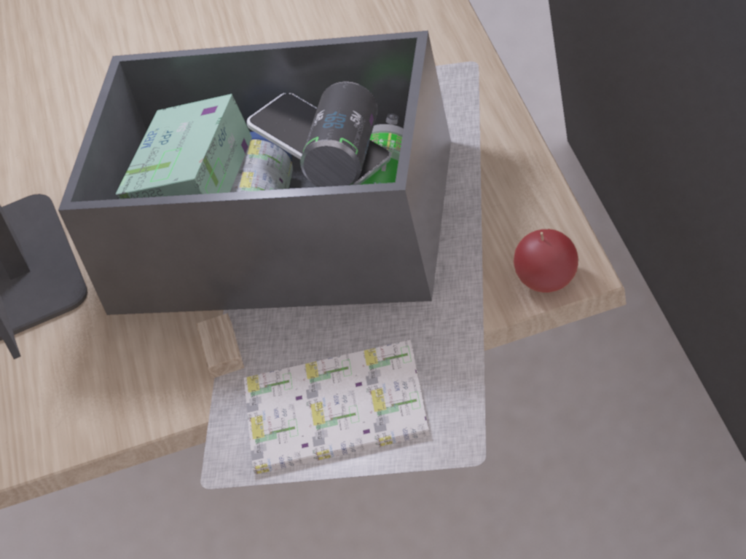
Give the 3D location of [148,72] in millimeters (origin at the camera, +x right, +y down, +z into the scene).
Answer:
(-265, -245, 1860)

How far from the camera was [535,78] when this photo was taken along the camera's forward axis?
340.7cm

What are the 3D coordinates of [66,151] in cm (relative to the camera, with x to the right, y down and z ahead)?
(-39.5, -16.5, 203.0)

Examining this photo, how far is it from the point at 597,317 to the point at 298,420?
136.7 cm

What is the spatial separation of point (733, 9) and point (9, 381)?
0.981 metres

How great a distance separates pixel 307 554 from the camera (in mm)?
2668

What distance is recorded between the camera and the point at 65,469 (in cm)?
166.2

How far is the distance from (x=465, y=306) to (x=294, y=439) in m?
0.245

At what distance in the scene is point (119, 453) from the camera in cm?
166.5

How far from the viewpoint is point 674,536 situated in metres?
2.555

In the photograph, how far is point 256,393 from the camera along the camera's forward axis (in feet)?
5.482

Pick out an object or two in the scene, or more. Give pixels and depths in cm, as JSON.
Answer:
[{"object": "block", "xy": [220, 346], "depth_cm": 171.3}, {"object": "book", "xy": [334, 407], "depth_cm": 163.7}]

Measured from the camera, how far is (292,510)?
8.981ft

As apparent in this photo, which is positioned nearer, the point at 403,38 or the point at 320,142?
the point at 320,142

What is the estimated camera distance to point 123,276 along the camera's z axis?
1.755 metres

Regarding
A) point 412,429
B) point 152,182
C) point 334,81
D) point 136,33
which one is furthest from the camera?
point 136,33

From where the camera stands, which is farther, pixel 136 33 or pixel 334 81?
pixel 136 33

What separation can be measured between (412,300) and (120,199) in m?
0.339
